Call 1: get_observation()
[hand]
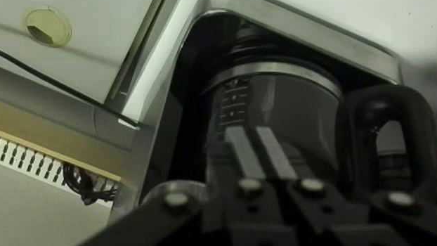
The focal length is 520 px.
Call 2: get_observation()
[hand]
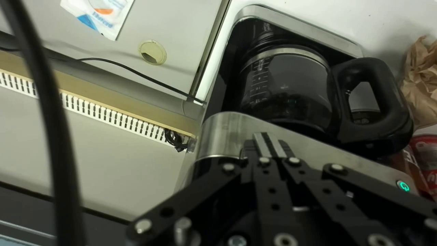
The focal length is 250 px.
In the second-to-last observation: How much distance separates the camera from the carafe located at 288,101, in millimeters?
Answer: 400
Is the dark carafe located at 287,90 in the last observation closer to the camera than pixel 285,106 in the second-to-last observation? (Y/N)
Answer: Y
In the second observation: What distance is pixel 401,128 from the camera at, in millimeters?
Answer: 227
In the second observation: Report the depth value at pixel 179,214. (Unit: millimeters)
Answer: 91
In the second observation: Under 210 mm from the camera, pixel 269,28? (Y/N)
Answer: N
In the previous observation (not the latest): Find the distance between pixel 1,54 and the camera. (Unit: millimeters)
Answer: 629
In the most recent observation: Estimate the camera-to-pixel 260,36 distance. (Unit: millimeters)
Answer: 342
